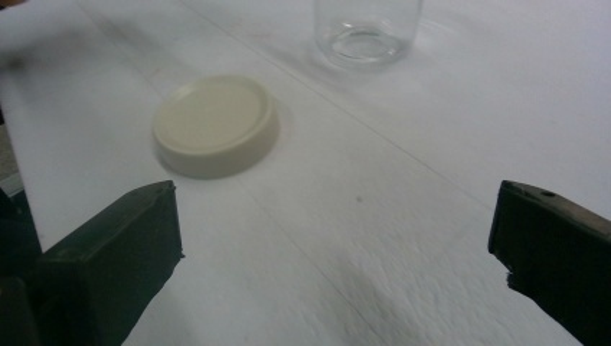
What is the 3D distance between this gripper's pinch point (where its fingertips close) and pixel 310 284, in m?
0.06

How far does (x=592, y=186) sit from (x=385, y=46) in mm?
181

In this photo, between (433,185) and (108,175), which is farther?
(108,175)

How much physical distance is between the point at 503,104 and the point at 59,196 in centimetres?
30.8

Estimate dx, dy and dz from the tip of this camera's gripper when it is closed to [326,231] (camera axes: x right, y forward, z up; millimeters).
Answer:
(3, 59, -23)

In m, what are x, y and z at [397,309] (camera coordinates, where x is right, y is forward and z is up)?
(0.043, 0.144, -0.063)

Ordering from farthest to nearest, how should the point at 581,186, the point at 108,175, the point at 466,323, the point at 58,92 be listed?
the point at 58,92 → the point at 108,175 → the point at 581,186 → the point at 466,323

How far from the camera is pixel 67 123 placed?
0.25 meters

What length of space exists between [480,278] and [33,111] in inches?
13.43

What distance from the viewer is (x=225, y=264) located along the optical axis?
165 mm

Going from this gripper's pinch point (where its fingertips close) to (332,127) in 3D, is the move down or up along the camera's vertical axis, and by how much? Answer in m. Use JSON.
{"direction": "up", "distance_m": 0.040}

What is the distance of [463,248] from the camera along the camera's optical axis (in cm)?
15.9

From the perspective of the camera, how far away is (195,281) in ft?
0.53

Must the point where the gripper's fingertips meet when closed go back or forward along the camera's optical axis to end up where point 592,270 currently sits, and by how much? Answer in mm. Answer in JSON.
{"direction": "back", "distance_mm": 50}

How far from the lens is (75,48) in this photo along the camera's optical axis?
316 mm

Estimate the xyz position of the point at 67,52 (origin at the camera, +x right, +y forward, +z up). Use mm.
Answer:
(-238, 311, 122)

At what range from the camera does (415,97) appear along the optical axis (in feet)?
0.76

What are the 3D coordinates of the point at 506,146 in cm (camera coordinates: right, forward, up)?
(12.9, 19.7, 1.7)

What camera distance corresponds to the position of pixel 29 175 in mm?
214

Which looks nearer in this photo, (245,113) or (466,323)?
(466,323)

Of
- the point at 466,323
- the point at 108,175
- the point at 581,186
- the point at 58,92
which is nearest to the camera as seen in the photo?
the point at 466,323

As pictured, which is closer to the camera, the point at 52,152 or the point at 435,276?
the point at 435,276

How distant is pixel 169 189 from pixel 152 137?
17.1 cm

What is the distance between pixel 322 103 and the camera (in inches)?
9.29

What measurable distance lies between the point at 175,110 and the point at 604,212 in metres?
0.26

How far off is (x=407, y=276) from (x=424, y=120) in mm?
113

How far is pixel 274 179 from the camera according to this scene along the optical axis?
0.20m
